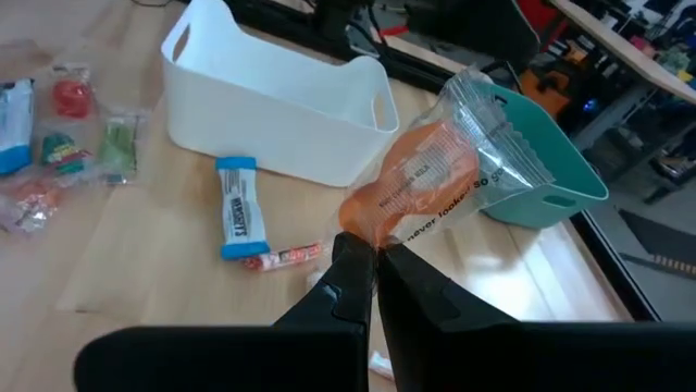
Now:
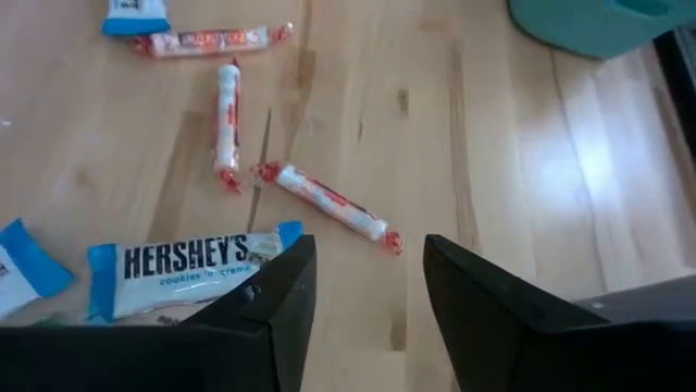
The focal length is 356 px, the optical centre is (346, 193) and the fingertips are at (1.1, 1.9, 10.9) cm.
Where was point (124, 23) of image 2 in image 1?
[237, 247]
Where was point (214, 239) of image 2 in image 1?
out of view
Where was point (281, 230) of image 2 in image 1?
out of view
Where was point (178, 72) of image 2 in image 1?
[276, 281]
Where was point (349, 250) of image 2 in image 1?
out of view
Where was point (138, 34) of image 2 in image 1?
[250, 255]
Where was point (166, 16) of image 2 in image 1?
[266, 239]
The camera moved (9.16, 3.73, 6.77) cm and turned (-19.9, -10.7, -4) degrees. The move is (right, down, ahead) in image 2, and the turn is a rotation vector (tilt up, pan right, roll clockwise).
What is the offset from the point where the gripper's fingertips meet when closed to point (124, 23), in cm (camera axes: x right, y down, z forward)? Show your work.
In image 1: (237, 247)
Lens distortion: small
Corrected for the turn = (237, 247) rotated by (19.9, 10.7, 4) degrees = (307, 117)
Disparity in x = 307 - 124 = 183 px
Pixels from centre = 307 - 346 = -39 px
Depth = (focal length * move right - pixels from centre * move ahead) / disparity = (356 * 9.16 - (-39) * 6.77) / 183 = (3260.96 - (-264.03)) / 183 = 3524.99 / 183 = 19.3 cm
Right of the camera: about -12.3 cm
Down from the camera: about -9.3 cm
Offset = (right, down, depth) - fingertips = (-12.3, -9.3, 19.3) - (1.1, 1.9, 10.9) = (-13.4, -11.2, 8.4) cm
Between the fingers? no
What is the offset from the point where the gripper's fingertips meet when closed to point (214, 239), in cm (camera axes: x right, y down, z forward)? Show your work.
In image 1: out of view, so can't triangulate
Depth: about 16.3 cm
Right of the camera = (x - centre x) * depth / focal length = (214 - 346) * 16.3 / 356 = -6.0 cm
Down from the camera = (y - centre y) * depth / focal length = (239 - 193) * 16.3 / 356 = 2.1 cm
Offset = (right, down, depth) - fingertips = (-6.0, 2.1, 16.3) - (1.1, 1.9, 10.9) = (-7.1, 0.2, 5.4) cm
Between the fingers? no
